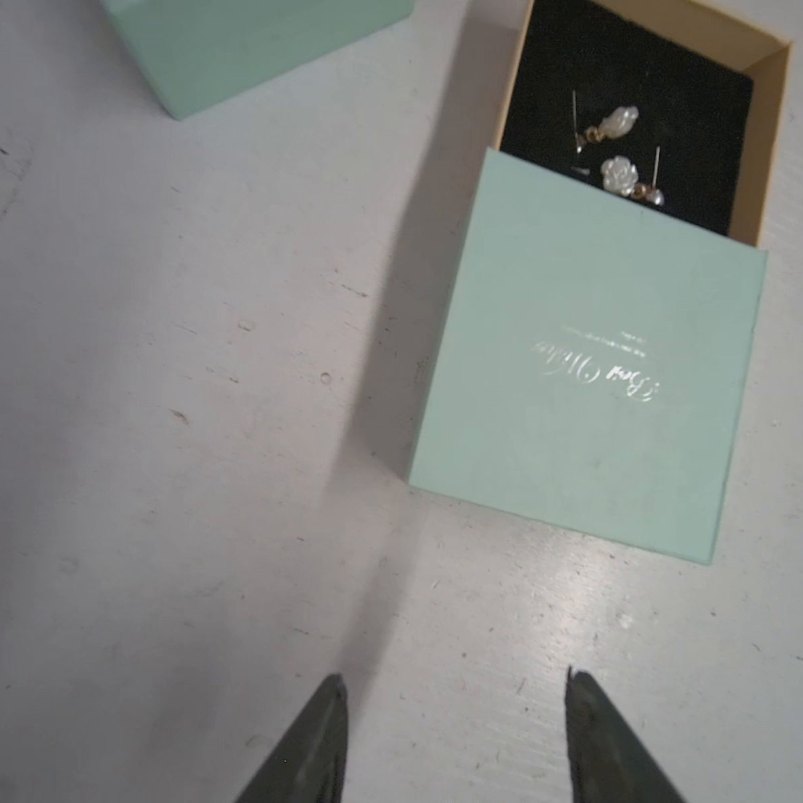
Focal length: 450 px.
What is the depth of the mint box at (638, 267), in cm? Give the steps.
Real span: about 9.1 cm
Endpoints: (467, 227), (758, 296)
Span in the image = sqrt((758 - 467)^2 + (296 - 227)^2) = 299 px
Distance from the camera = focal length * real span / span in the image = 450 * 9.1 / 299 = 13.7 cm
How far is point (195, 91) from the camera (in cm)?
13.3
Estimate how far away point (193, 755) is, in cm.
13.7
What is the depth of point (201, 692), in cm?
13.8
